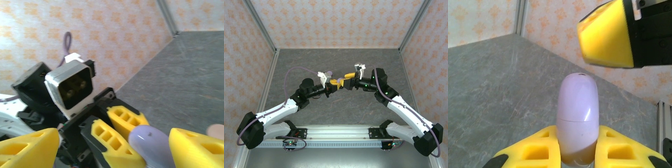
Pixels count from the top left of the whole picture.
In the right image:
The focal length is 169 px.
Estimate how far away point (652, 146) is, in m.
0.460
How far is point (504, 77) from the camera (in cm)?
51.3
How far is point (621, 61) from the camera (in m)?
0.129
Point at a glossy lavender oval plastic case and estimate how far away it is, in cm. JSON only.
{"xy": [577, 116], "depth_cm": 7.1}
